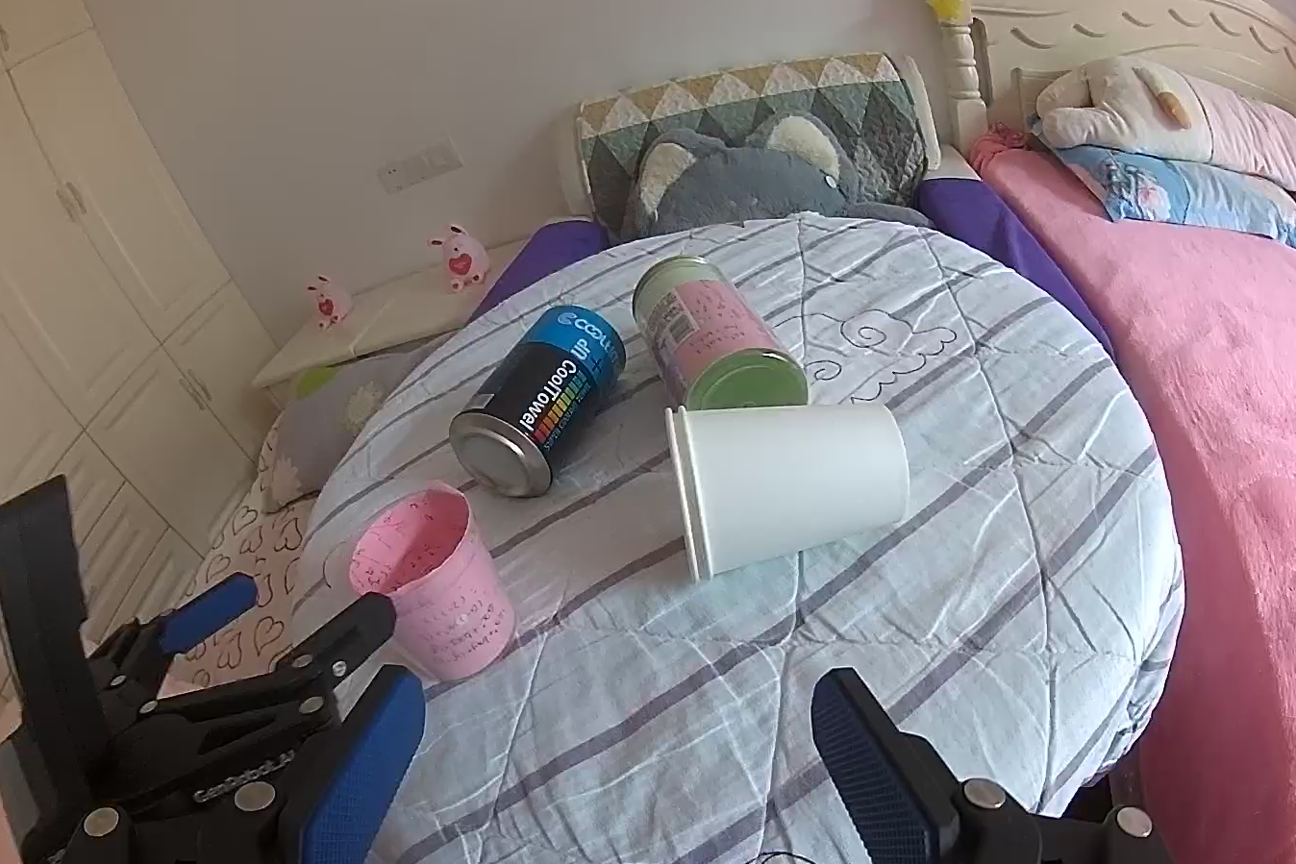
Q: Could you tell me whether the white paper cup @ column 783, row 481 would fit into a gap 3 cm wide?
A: No.
